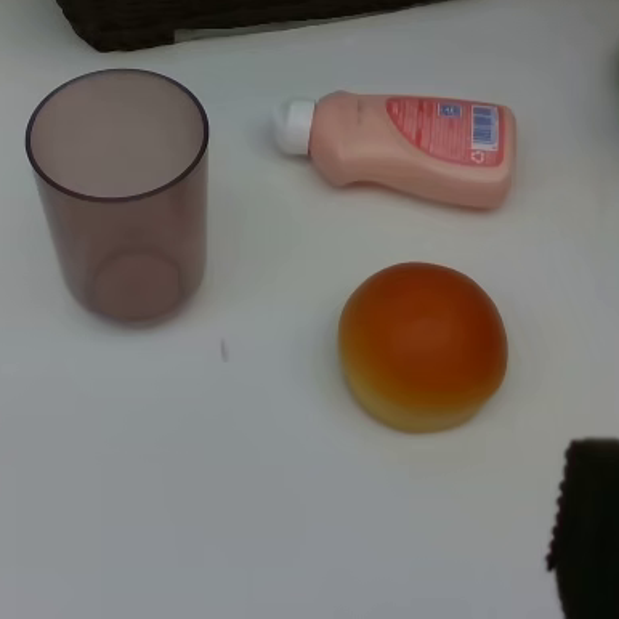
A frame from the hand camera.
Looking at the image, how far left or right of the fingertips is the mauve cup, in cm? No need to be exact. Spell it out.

Left by four centimetres

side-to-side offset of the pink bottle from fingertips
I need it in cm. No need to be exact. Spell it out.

Right by eleven centimetres

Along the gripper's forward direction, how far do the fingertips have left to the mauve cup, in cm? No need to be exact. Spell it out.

Twenty-seven centimetres

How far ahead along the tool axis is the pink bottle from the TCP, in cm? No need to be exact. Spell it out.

Thirty-three centimetres

